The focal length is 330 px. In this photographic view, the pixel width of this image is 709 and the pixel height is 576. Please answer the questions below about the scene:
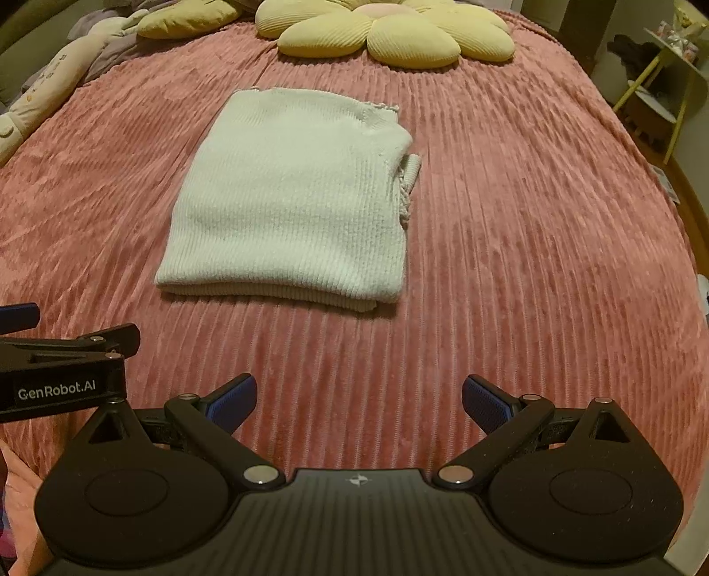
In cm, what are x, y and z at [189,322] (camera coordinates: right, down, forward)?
(-13.7, 1.8, 24.2)

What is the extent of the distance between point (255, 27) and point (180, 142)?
18.22 inches

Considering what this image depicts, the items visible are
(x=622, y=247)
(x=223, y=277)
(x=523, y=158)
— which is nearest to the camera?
(x=223, y=277)

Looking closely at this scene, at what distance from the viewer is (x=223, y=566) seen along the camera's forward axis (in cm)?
3.2

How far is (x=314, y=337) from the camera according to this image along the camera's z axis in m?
0.240

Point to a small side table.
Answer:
(654, 103)

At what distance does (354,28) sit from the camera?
0.420 meters

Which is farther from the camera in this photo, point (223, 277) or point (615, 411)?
point (223, 277)

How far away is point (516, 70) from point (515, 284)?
1.526 ft

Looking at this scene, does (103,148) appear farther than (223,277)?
Yes

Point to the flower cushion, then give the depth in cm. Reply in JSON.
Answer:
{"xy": [390, 31], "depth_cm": 40.4}

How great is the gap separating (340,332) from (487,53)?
21.46 inches

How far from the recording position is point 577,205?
300 mm

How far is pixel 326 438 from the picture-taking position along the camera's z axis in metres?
0.209

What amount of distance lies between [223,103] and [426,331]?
0.415 m

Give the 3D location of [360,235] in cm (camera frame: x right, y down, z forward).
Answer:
(0.1, -4.7, 24.0)

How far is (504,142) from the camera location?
1.120 ft

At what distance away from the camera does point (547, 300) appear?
0.247 metres

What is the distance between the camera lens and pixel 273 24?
46.6 centimetres
